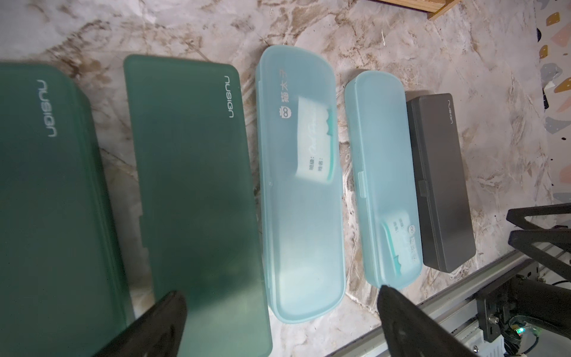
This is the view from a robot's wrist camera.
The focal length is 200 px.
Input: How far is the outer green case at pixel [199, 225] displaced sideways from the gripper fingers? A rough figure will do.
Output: 5 centimeters to the left
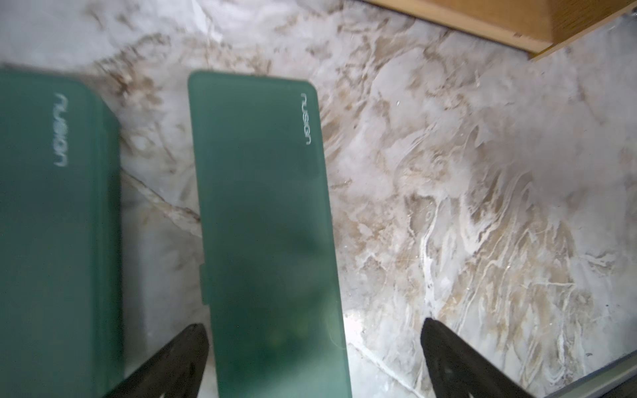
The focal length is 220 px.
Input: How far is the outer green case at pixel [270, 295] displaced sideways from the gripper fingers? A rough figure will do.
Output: 2 centimeters to the left
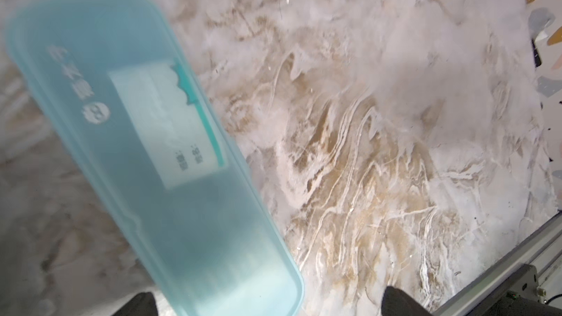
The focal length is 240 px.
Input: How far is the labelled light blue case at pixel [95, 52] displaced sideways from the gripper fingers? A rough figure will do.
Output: 9 centimeters to the left
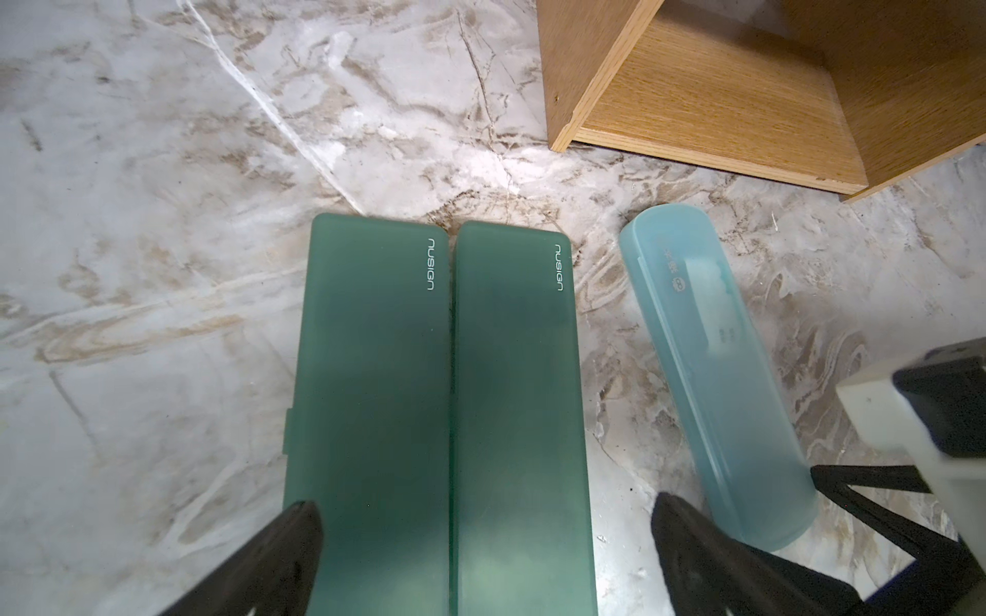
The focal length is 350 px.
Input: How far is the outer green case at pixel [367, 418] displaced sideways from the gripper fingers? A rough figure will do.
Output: 5 centimeters to the left
